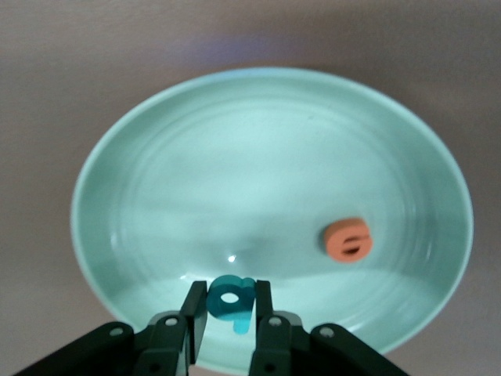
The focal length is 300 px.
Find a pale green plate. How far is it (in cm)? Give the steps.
Position in the image: (235, 157)
Edge pixels: (75, 187), (473, 223)
Apparent size = √((473 − 75)² + (223 − 187)²) = 400 px
Physical size ≈ 18.2 cm
Distance from the camera = focal length × physical size / apparent size = 300 × 18.2 / 400 = 13.7 cm
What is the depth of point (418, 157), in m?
0.132
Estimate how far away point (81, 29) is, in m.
0.131
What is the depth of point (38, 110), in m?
0.151
